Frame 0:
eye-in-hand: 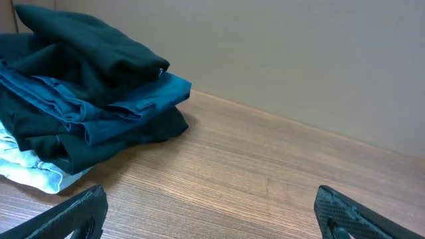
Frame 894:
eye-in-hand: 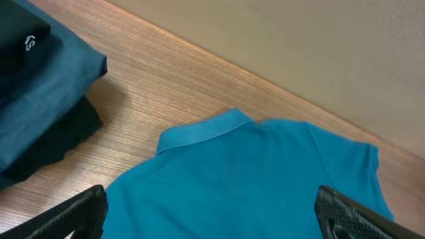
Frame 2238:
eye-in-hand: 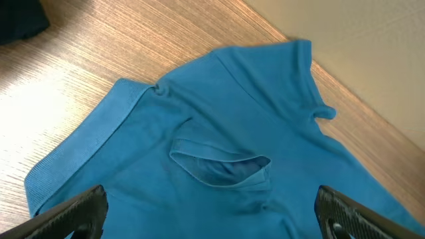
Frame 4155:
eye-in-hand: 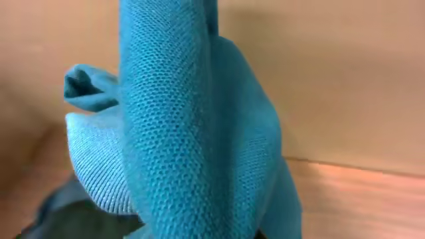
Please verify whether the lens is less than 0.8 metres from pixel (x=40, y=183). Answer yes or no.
Yes
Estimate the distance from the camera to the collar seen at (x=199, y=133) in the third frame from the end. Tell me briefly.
Roughly 0.361 metres.
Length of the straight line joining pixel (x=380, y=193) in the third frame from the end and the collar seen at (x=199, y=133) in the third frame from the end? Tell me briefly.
Estimated: 0.427 metres.
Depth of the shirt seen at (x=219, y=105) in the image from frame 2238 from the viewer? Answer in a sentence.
It's roughly 0.327 metres from the lens.
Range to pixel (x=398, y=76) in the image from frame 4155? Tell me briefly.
Roughly 0.225 metres.
